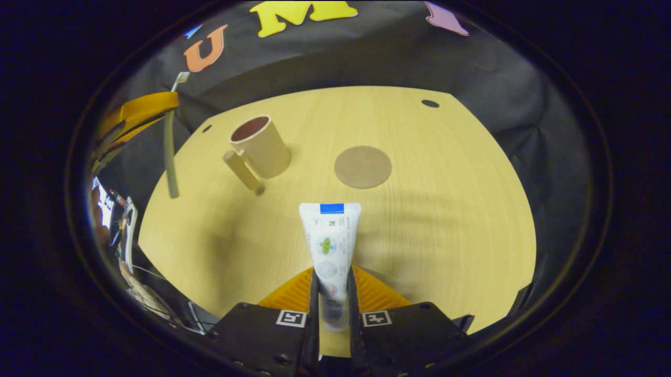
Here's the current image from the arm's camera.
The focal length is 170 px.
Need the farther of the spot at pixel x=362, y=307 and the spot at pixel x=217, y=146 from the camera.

the spot at pixel x=217, y=146

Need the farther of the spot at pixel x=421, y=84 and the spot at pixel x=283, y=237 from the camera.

the spot at pixel x=421, y=84

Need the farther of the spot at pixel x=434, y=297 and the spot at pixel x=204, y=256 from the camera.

the spot at pixel x=204, y=256

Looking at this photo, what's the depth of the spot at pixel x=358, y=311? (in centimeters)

7.2 cm

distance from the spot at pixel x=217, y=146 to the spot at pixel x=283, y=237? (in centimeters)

37.1 cm

